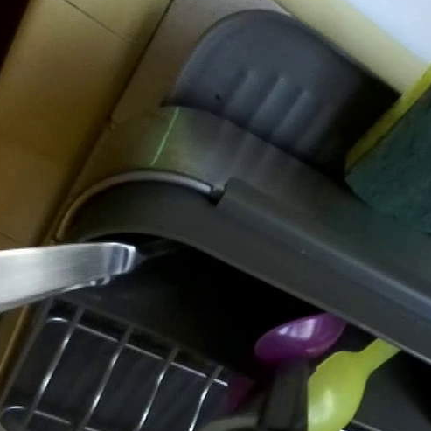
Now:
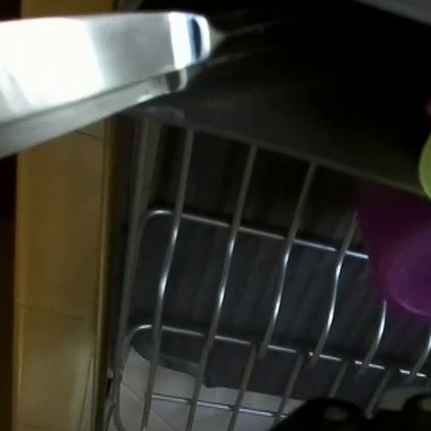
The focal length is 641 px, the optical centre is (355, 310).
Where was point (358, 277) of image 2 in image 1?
[220, 398]
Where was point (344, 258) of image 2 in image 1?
[211, 384]
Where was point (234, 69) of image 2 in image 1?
[144, 270]
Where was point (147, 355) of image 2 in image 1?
[11, 429]
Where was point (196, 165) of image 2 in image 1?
hidden
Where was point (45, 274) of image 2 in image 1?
out of view
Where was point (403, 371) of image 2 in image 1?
out of view
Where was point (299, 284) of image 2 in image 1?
[169, 393]
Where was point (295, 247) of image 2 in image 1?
[171, 368]
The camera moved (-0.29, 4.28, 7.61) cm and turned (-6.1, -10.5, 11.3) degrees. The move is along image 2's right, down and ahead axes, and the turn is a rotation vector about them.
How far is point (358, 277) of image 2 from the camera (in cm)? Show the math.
Same point in image 1: (220, 398)
Lens distortion: small
Corrected for the turn = (220, 398) rotated by (6.1, 10.5, -11.3) degrees = (352, 341)
Parallax in y = 341 − 277 = 64 px
Pixels from centre = 341 − 310 = 31 px
Depth = (focal length × move down − pixels from centre × move ahead) / parallax = (641 × 4.28 − 31 × 7.61) / 64 = (2743.48 − 235.91) / 64 = 2507.57 / 64 = 39.2 cm
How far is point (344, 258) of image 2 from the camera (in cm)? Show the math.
Same point in image 1: (211, 384)
Lens distortion: small
Corrected for the turn = (211, 384) rotated by (6.1, 10.5, -11.3) degrees = (341, 329)
Parallax in y = 329 − 258 = 71 px
Pixels from centre = 329 − 310 = 19 px
Depth = (focal length × move down − pixels from centre × move ahead) / parallax = (641 × 4.28 − 19 × 7.61) / 71 = (2743.48 − 144.59) / 71 = 2598.89 / 71 = 36.6 cm
